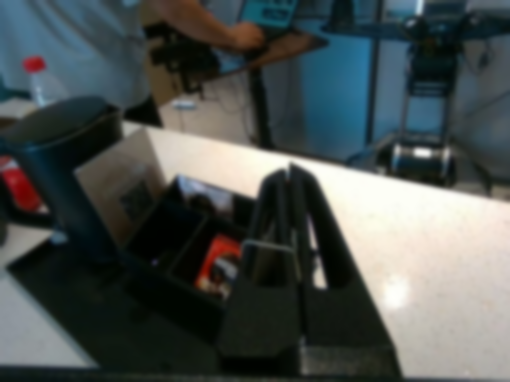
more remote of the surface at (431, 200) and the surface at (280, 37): The surface at (280, 37).
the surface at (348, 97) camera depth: 62 inches.
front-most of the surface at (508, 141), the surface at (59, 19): The surface at (59, 19).
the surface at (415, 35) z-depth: 40 inches.
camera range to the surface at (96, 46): 38 inches.
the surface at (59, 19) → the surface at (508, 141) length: 63 inches.
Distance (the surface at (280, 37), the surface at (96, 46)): 25 inches.
